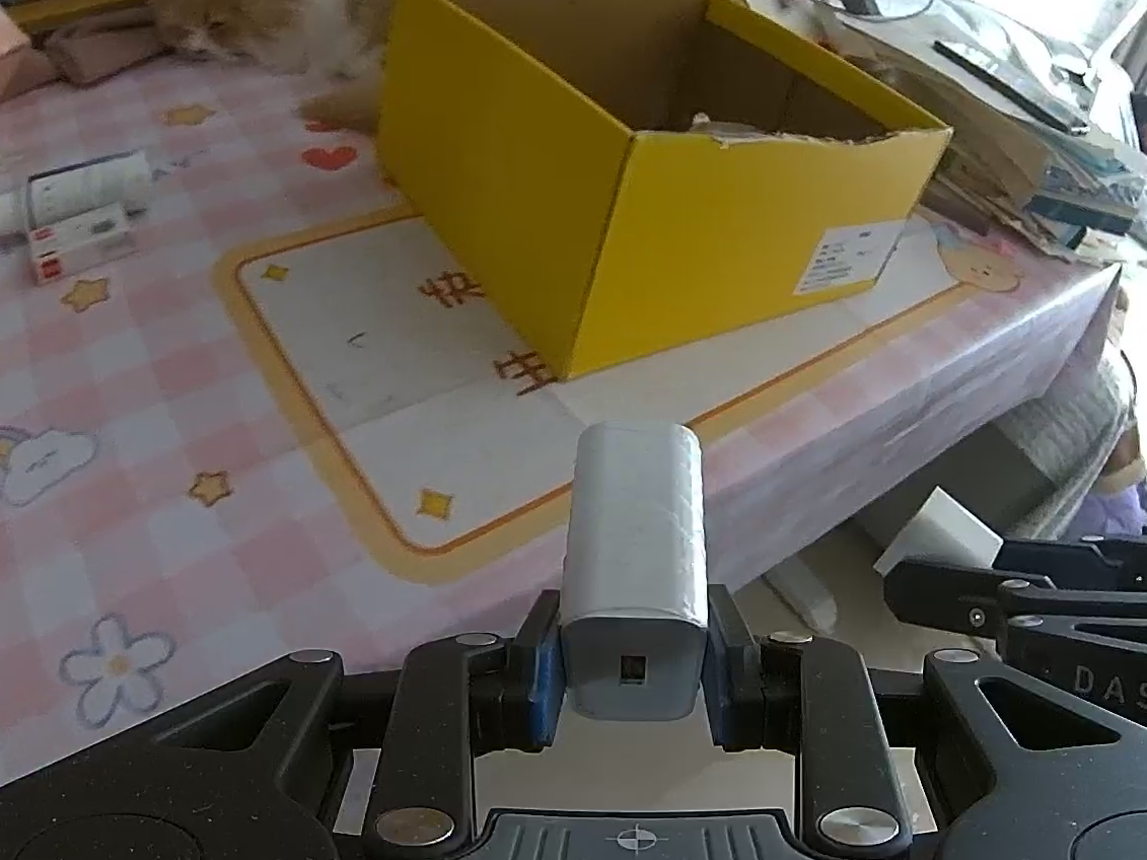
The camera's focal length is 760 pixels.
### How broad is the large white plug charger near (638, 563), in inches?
roughly 0.9 in

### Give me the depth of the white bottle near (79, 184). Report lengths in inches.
roughly 11.6 in

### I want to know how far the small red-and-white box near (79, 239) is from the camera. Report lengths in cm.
roughly 28.7 cm

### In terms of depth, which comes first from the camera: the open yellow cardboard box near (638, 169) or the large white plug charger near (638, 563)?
the large white plug charger

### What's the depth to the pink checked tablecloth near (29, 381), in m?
roughly 0.241 m

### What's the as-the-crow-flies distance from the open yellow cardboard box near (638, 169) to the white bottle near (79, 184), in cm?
roughly 29.0 cm

